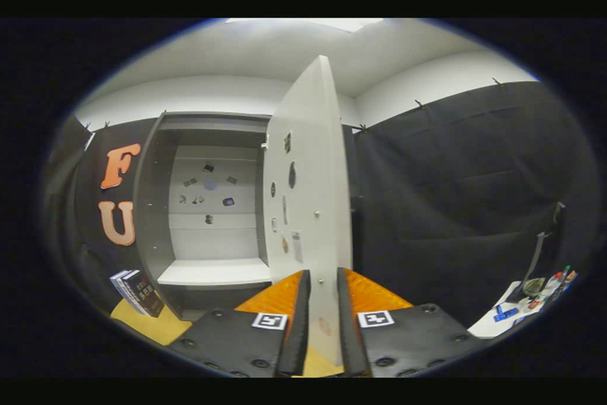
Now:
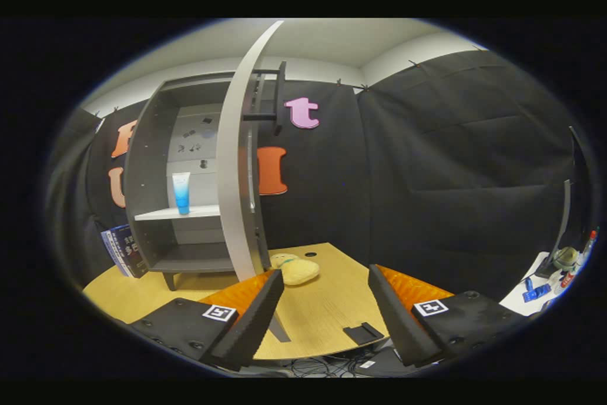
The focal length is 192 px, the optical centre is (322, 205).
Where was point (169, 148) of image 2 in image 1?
[169, 196]
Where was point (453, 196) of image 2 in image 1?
[440, 245]
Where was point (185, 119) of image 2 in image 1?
[185, 162]
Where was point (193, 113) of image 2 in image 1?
[193, 156]
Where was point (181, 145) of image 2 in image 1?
[182, 195]
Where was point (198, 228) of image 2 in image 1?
hidden
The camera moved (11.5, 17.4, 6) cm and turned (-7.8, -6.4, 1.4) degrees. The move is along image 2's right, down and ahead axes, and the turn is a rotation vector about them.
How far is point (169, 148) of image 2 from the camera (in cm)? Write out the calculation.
Match in image 1: (169, 196)
Lens distortion: too large to triangulate
Estimated depth ≈ 61.1 cm
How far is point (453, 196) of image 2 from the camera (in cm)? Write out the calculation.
Match in image 1: (440, 245)
Lens distortion: too large to triangulate
Estimated depth ≈ 81.2 cm
